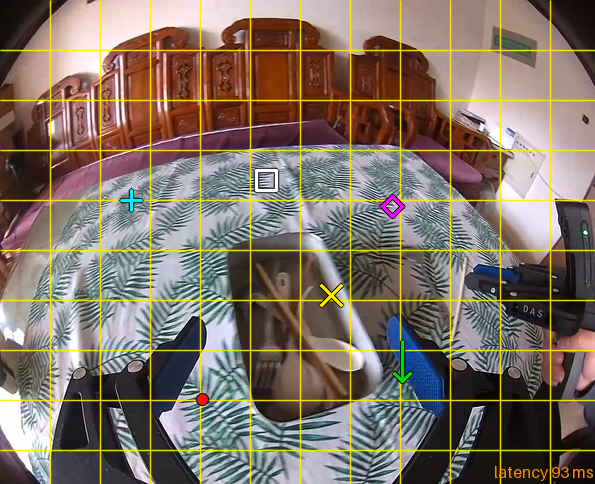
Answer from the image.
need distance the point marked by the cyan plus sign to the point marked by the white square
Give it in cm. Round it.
32 cm.
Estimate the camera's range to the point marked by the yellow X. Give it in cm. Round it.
28 cm.
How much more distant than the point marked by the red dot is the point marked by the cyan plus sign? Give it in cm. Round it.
22 cm.
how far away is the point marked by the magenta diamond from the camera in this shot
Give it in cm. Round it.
44 cm.
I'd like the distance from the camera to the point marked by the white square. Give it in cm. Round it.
47 cm.
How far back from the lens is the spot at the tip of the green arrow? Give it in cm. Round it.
22 cm.
